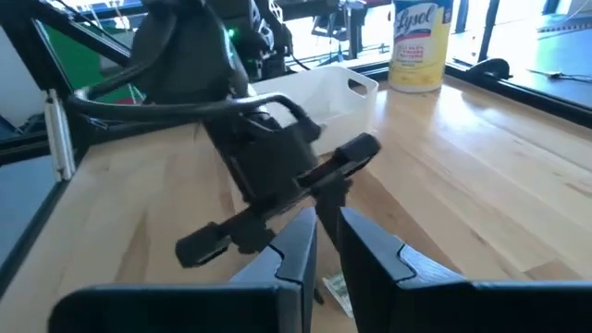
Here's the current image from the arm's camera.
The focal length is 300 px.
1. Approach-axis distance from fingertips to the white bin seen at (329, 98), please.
44.3 centimeters
